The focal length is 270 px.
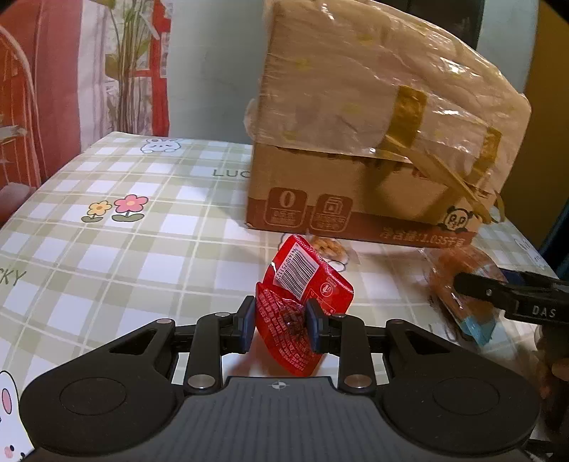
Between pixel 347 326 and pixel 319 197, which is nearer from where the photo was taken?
pixel 347 326

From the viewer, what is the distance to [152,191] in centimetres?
29.6

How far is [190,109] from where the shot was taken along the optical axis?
3.460ft

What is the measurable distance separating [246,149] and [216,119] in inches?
36.11

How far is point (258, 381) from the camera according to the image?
61 mm

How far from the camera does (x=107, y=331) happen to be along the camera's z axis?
15.4 cm

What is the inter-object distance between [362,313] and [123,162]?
0.386 m

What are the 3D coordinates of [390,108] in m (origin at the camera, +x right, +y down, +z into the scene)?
(0.089, -0.107, 0.183)

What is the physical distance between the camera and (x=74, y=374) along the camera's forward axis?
0.050 meters

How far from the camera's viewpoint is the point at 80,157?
348mm

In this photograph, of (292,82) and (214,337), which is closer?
(214,337)

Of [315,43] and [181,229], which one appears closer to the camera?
[315,43]

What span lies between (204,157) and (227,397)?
0.385 m

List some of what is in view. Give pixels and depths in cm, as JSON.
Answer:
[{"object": "tall cardboard box", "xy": [373, 149], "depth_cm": 20.7}, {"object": "red snack packet", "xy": [302, 281], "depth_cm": 15.4}, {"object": "table", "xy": [125, 241], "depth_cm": 22.3}]

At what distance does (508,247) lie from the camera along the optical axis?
0.344 m

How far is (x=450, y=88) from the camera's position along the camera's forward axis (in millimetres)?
167

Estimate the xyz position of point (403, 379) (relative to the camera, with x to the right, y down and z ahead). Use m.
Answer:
(0.032, 0.036, 0.057)

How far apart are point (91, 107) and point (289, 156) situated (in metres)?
0.466
